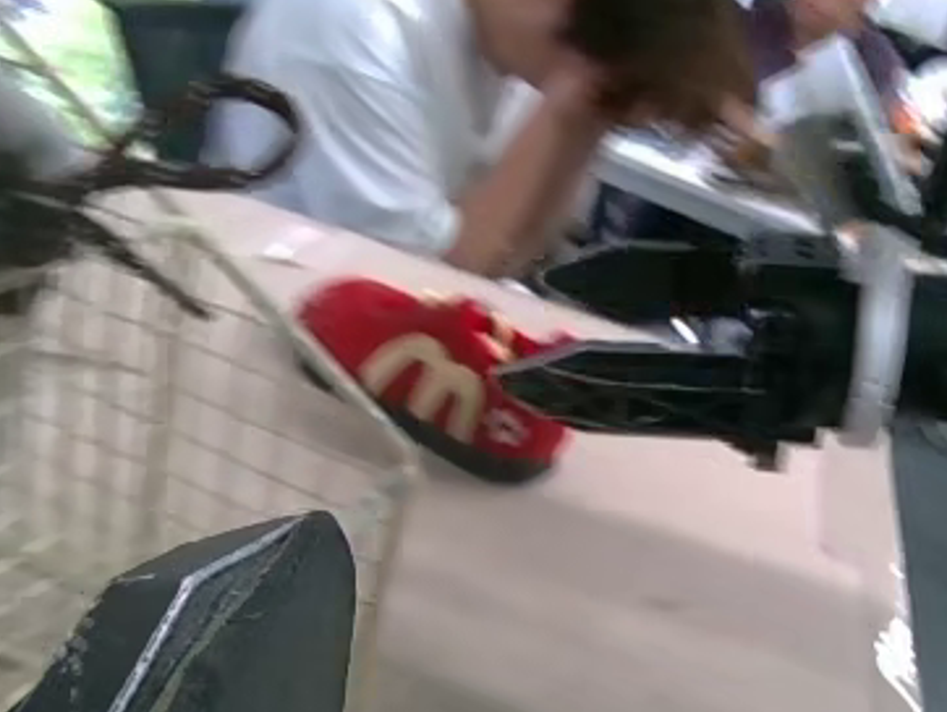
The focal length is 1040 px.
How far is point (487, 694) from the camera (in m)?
0.328
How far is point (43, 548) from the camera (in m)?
0.293
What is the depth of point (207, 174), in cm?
18.1
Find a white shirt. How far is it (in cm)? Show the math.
Position in the image: (357, 24)
Endpoints: (243, 19), (498, 106)
Apparent size = √((498 - 243)² + (106 - 19)²) = 269 px
Actual size ≈ 24.5 cm
Depth = focal length · actual size / apparent size = 1040 · 24.5 / 269 = 94.7 cm
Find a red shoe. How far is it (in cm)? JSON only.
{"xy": [425, 352], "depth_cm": 44.7}
